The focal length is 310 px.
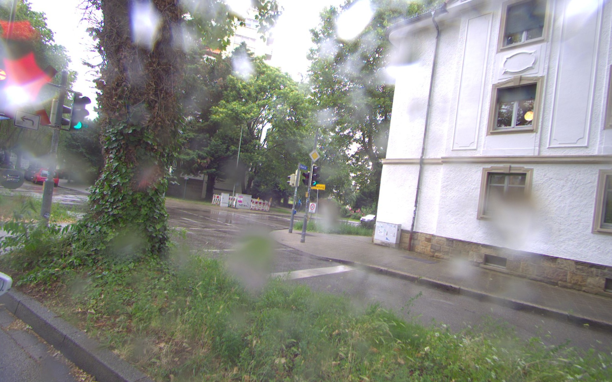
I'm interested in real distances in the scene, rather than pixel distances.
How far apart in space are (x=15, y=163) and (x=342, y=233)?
8032 centimetres

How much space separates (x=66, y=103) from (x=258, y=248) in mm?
6007

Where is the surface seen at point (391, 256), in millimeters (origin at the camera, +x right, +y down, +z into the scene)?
(3091, 1999, 11526)

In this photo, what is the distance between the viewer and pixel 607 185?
9160 mm

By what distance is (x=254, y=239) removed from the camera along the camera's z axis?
1203 centimetres

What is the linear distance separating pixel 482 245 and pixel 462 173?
2719mm

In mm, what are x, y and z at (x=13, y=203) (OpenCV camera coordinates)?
(-8994, 123, 9629)

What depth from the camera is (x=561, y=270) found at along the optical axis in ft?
31.3

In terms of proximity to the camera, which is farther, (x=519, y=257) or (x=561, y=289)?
(x=519, y=257)

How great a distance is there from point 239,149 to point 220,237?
22.9 metres

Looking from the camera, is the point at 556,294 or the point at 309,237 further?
the point at 309,237

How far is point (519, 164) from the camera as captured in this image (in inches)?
420

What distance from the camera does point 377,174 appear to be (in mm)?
23365

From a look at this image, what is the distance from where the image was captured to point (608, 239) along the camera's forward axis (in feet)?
29.3

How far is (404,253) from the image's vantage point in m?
13.2

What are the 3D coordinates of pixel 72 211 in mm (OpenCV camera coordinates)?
(-7099, 349, 9508)

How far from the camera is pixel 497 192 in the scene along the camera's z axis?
1165 cm

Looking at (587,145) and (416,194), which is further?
(416,194)

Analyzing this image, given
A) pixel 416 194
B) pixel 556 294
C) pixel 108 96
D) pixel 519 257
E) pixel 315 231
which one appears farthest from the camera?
pixel 108 96

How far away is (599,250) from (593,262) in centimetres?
39

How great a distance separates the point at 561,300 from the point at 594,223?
3.08m

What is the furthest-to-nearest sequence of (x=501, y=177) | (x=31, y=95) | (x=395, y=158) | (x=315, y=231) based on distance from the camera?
(x=315, y=231)
(x=395, y=158)
(x=501, y=177)
(x=31, y=95)

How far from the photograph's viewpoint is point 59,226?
8226 millimetres
